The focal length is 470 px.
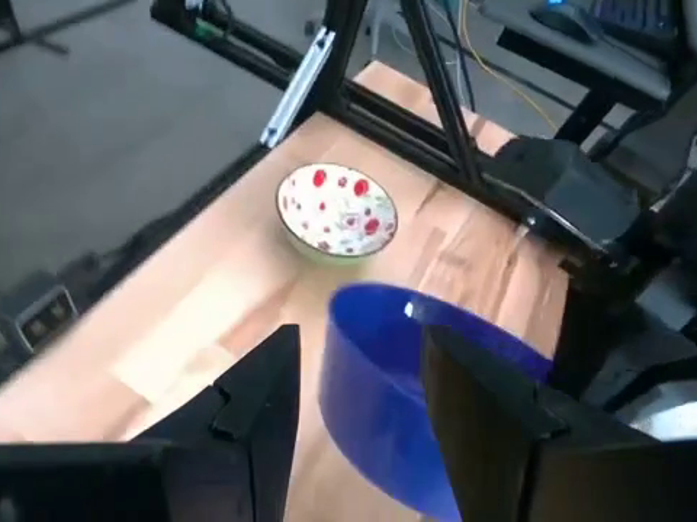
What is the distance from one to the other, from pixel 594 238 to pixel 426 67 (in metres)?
0.442

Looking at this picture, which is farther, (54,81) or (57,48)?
(57,48)

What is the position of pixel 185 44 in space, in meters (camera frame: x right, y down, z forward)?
(-0.762, -1.011, 2.139)

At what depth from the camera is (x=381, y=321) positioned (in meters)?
0.241

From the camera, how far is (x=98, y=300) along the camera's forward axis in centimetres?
39.2

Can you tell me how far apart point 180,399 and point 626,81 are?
0.922 metres

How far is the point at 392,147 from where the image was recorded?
0.634m

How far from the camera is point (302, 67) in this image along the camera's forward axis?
0.575m

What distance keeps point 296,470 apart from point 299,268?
0.636 feet

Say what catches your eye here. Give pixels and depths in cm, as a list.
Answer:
- bowl [407, 361]: 24.7 cm

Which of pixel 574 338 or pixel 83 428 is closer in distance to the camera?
pixel 574 338

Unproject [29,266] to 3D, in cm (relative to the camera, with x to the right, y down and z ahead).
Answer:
(-91.3, 1.5, 128.4)

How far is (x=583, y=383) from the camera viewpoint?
191mm

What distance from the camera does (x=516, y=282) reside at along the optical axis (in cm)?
55.3

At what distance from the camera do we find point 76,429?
32.9cm

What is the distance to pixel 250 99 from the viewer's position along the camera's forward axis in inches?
79.39

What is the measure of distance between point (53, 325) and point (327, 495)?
9.73 inches

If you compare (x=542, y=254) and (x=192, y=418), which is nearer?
(x=192, y=418)
